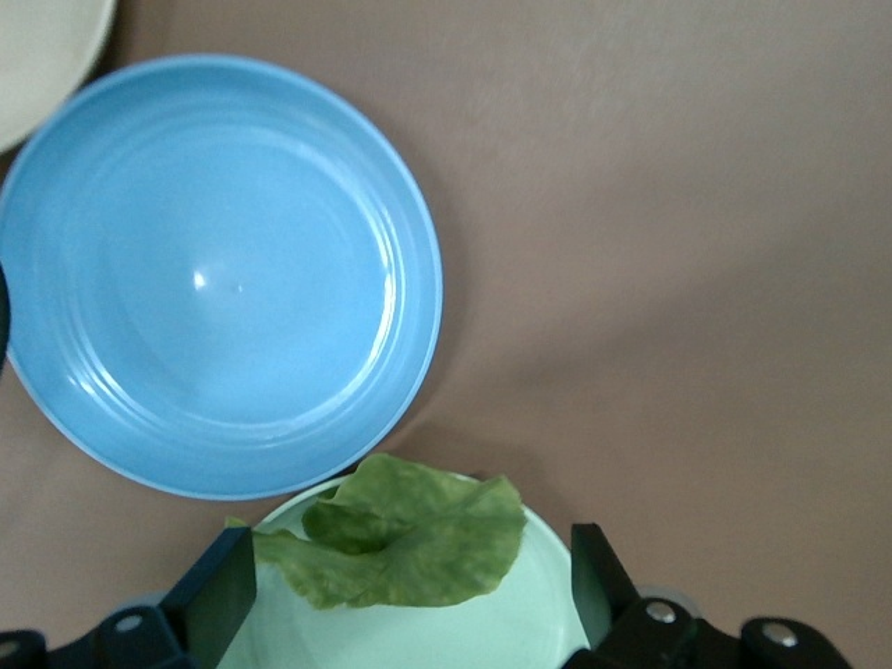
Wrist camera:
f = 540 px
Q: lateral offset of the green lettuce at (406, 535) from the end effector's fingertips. left: 1.0cm
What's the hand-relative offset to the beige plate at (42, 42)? left: 16.8cm, up: 18.0cm, forward: 9.6cm
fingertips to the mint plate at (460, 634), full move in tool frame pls right: 1.8cm, down: 11.9cm, forward: 11.8cm
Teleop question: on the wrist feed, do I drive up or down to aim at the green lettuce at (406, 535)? down
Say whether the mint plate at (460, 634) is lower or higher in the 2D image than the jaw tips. lower
